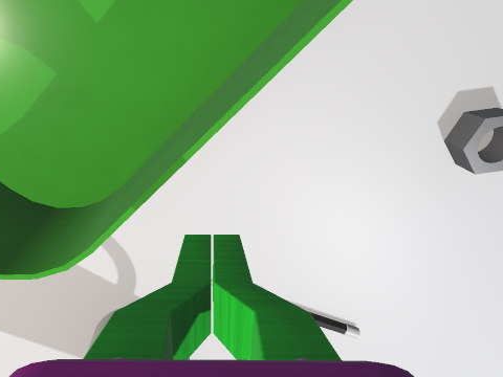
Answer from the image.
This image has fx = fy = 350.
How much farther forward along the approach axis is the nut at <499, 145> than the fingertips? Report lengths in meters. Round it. around 0.09 meters
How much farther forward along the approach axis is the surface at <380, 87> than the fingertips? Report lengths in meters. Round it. around 0.09 meters
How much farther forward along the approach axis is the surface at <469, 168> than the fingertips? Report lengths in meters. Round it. around 0.08 meters
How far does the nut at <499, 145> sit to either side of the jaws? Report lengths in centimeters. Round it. right: 17 centimeters
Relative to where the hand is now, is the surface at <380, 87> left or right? right
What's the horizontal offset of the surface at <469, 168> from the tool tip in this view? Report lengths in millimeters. right: 146 millimeters
